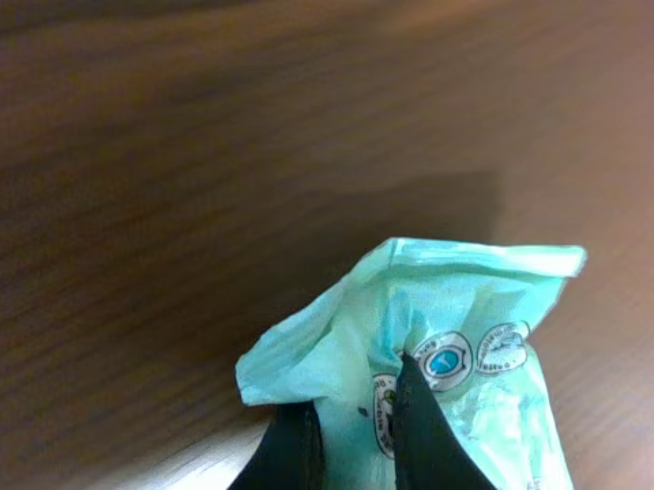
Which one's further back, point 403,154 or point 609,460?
point 609,460
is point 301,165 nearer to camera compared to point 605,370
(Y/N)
Y
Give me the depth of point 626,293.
about 13.8 centimetres
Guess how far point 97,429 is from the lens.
about 8.0 centimetres
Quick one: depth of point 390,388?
about 8.1 centimetres
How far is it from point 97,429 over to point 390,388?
about 5.3 centimetres
